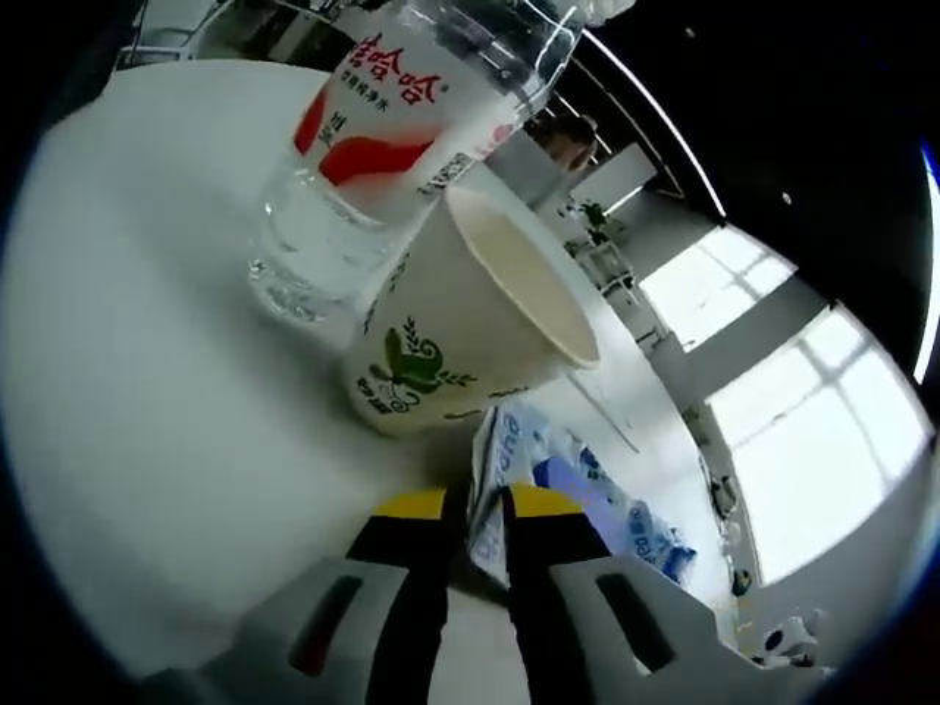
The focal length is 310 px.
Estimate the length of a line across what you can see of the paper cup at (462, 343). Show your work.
Real span: about 5.5 cm
Opposite edges: (418, 233), (488, 406)
Span in the image = sqrt((488 - 418)^2 + (406 - 233)^2) = 187 px
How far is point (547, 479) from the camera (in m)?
0.151
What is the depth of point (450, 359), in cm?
8.3
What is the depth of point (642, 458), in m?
0.361
